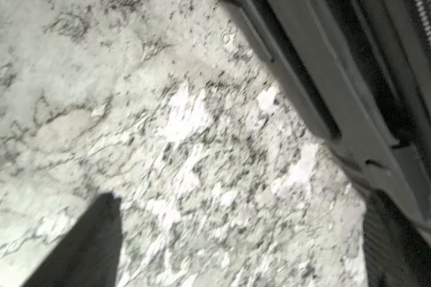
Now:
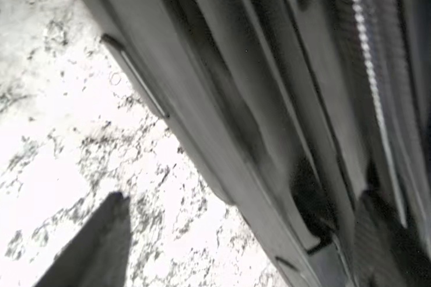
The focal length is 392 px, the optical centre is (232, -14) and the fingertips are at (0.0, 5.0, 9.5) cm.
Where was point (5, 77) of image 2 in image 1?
[157, 30]
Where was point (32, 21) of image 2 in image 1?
out of view
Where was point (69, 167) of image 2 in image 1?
[198, 102]
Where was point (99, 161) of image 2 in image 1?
[218, 100]
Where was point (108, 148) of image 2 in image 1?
[223, 91]
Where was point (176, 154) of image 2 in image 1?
[272, 105]
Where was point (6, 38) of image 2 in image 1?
[157, 3]
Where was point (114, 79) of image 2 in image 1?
[224, 38]
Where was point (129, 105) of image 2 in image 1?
[236, 60]
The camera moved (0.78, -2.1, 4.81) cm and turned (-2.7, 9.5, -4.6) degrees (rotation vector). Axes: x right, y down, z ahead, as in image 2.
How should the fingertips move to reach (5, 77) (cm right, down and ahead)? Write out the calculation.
Same point in image 1: (157, 30)
Lens distortion: small
Without the rotation = (157, 30) rotated by (2.7, -9.5, 4.6) degrees = (84, 4)
Parallax in x = 84 - 5 = 79 px
Pixels from centre = 84 - 232 = -148 px
Depth = (focal length × move right - pixels from centre × move ahead) / parallax = (392 × 0.78 - (-148) × 4.81) / 79 = (305.76 - (-711.88)) / 79 = 1017.64 / 79 = 12.9 cm
Right of the camera ≈ -7.5 cm
Down from the camera ≈ 2.8 cm
Offset = (right, down, depth) - fingertips = (-7.5, 2.8, 12.9) - (0.0, 5.0, 9.5) = (-7.5, -2.2, 3.4) cm
Between the fingers? no
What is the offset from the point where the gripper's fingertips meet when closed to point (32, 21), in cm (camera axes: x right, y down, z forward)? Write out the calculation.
Same point in image 1: out of view, so can't triangulate
Depth ≈ 13.2 cm
Right of the camera = (x - centre x) × depth / focal length = (32 - 232) × 13.2 / 392 = -6.7 cm
Down from the camera = (y - centre y) × depth / focal length = (21 - (-14)) × 13.2 / 392 = 1.2 cm
Offset = (right, down, depth) - fingertips = (-6.7, 1.2, 13.2) - (0.0, 5.0, 9.5) = (-6.7, -3.8, 3.7) cm
Between the fingers? no
